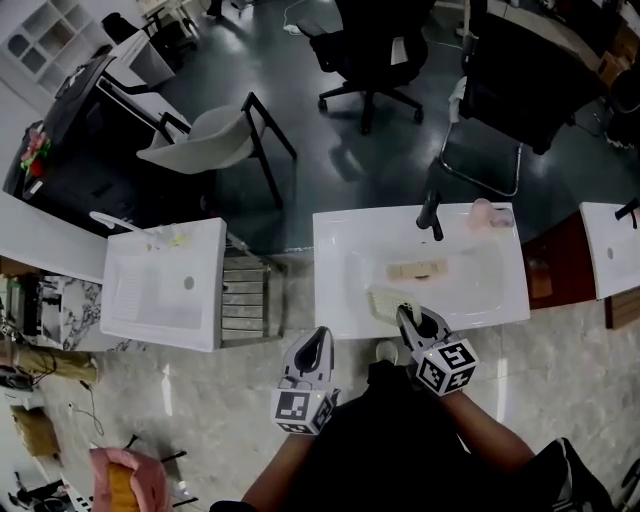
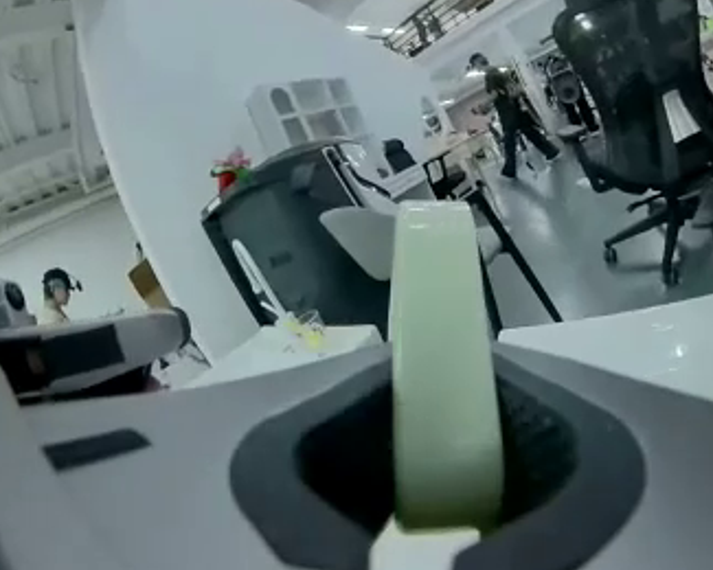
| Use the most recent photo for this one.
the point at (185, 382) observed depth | 1.7 metres |
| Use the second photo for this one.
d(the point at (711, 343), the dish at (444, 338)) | 0.4 metres |
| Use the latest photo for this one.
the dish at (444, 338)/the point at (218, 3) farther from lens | The point at (218, 3) |
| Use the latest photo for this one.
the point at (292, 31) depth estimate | 2.8 metres |
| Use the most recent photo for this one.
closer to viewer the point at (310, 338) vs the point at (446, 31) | The point at (310, 338) |
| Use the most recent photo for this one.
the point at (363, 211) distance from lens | 0.9 metres |
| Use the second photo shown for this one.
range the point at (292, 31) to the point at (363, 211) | 3.1 metres |
